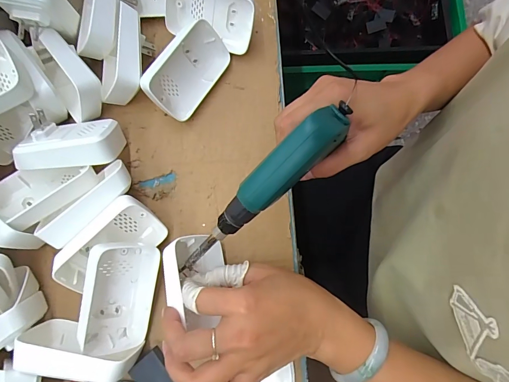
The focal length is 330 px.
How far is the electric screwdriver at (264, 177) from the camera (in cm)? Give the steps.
Opposite edges: (179, 270), (351, 110)
True size across the view ≈ 18.4 cm
Size in pixels = √((351 - 179)² + (270 - 110)²) = 235 px
Depth = focal length · true size / size in pixels = 330 · 18.4 / 235 = 25.8 cm
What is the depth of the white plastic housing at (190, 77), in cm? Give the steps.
Opposite edges: (217, 33), (157, 106)
True size across the view ≈ 9.9 cm
Size in pixels = √((217 - 157)² + (106 - 33)²) = 94 px
Depth = focal length · true size / size in pixels = 330 · 9.9 / 94 = 34.8 cm
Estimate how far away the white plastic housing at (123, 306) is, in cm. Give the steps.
Opposite edges: (126, 243), (108, 355)
True size across the view ≈ 10.3 cm
Size in pixels = √((126 - 108)² + (355 - 243)²) = 113 px
Depth = focal length · true size / size in pixels = 330 · 10.3 / 113 = 30.1 cm
